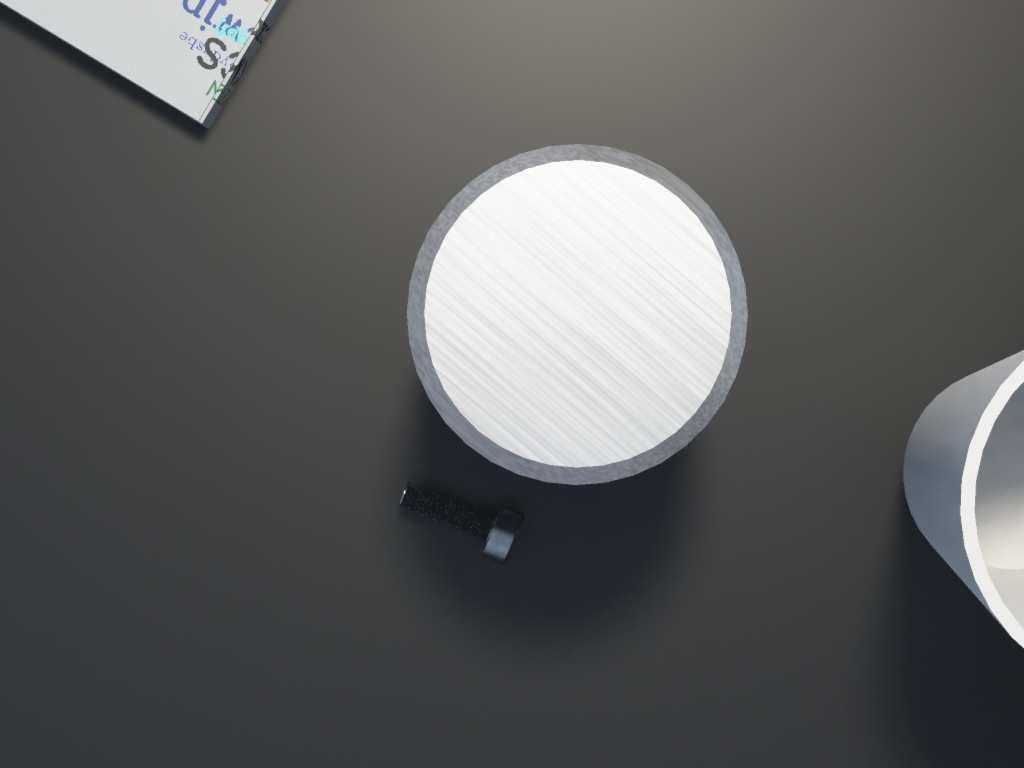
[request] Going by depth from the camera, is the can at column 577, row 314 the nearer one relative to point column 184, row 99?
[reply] yes
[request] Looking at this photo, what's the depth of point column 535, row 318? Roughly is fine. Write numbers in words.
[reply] three hundred eighty-five millimetres
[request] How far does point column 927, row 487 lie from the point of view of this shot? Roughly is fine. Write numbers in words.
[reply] four hundred forty millimetres
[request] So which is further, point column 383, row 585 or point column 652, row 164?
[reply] point column 383, row 585
